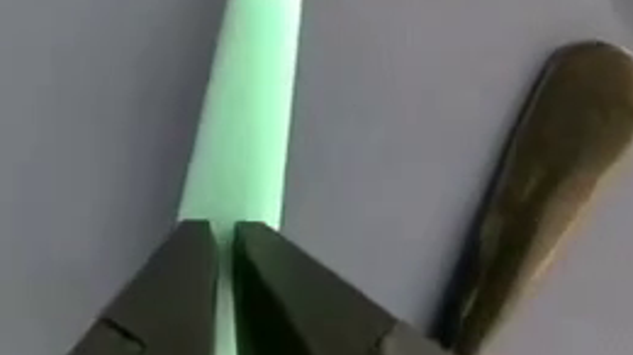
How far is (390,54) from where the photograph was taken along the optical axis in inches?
4.59

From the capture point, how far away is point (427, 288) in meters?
0.12

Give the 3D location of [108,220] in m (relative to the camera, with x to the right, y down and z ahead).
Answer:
(-0.030, 0.006, 0.112)

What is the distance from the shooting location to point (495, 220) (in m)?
0.12

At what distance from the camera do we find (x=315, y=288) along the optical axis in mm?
87

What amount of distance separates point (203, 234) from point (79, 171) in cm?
2.4

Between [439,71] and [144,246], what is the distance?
1.94 inches

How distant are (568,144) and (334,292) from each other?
0.169ft

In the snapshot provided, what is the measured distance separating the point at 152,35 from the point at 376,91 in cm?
3.3

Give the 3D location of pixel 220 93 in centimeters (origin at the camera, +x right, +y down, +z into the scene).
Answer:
(-1.3, -1.1, 10.6)

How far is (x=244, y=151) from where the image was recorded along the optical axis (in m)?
0.10

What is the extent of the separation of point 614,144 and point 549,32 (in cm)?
1.8

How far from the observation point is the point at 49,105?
0.11 m

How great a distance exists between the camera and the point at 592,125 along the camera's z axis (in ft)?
0.40

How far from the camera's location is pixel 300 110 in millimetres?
116

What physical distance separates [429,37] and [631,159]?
35 millimetres

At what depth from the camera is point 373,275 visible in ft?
0.40

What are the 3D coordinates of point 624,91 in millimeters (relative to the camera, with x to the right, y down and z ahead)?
(43, -13, 122)
